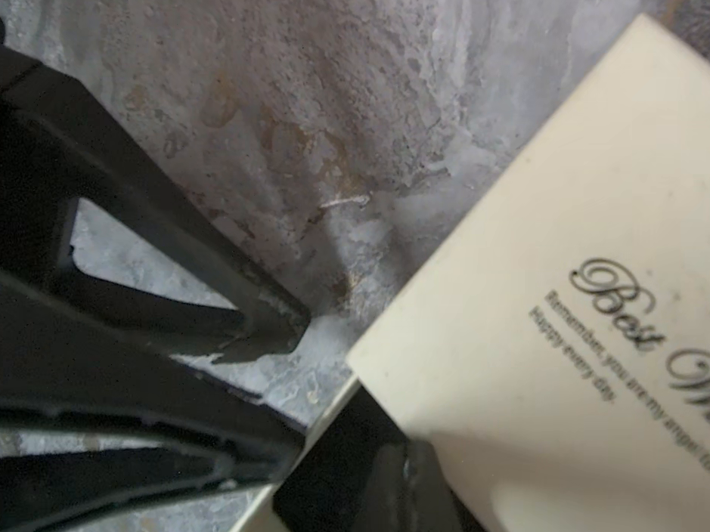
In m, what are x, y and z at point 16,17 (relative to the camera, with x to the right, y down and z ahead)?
(-0.119, -0.083, 0.183)

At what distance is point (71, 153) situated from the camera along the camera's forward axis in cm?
10.8

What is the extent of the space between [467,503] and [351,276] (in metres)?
0.062

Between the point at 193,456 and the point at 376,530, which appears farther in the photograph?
the point at 193,456

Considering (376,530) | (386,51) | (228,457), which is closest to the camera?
(376,530)

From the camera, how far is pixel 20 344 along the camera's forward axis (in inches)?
3.18

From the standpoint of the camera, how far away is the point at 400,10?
123 mm

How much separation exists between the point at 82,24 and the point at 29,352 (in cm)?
13.2

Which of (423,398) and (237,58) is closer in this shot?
(423,398)

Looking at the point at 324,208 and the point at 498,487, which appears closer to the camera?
the point at 498,487

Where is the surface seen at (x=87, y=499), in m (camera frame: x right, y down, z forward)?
(-0.047, 0.038, 0.104)

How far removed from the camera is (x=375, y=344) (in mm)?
99

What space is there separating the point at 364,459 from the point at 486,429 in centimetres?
3.7

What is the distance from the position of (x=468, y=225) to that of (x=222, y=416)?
0.055 metres

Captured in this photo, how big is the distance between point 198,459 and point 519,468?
6.1 centimetres

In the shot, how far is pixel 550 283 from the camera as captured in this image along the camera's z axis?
0.274 feet

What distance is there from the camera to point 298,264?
5.78 inches

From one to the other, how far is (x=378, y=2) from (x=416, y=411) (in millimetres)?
93

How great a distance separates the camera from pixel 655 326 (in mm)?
78

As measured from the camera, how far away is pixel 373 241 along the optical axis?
0.136 meters

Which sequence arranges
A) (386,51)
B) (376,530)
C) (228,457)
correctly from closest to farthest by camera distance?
(376,530) < (228,457) < (386,51)

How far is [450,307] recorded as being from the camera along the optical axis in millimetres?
91

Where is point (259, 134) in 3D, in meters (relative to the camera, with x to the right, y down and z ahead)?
(-0.027, -0.036, 0.147)
